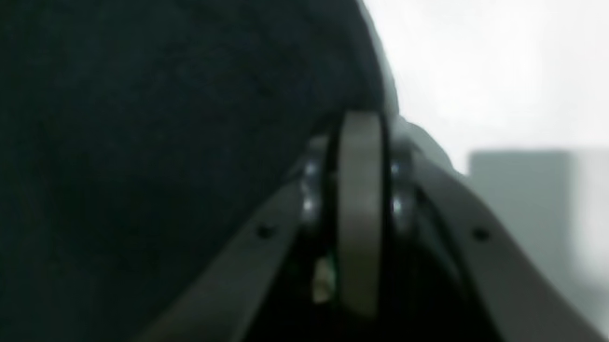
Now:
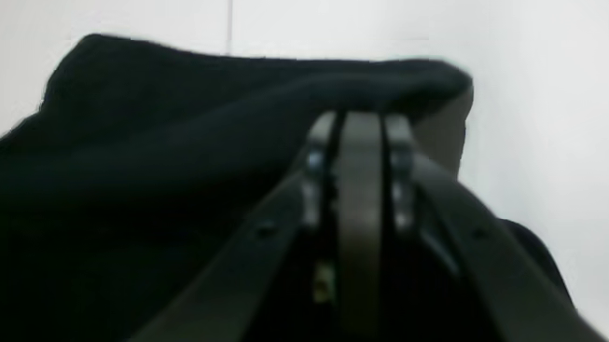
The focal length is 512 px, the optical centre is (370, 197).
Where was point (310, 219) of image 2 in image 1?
on the gripper
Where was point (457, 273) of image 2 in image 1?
on the gripper
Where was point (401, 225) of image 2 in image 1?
on the gripper
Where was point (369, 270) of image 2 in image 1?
on the gripper
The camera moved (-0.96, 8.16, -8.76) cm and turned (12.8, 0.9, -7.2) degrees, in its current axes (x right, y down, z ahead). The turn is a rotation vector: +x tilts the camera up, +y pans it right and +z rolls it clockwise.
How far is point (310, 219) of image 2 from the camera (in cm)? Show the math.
In image 1: it moves with the camera, so can't triangulate
Depth by eye ≈ 9.2 cm
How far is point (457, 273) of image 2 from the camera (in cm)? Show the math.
In image 1: it moves with the camera, so can't triangulate
Depth by eye ≈ 7.9 cm
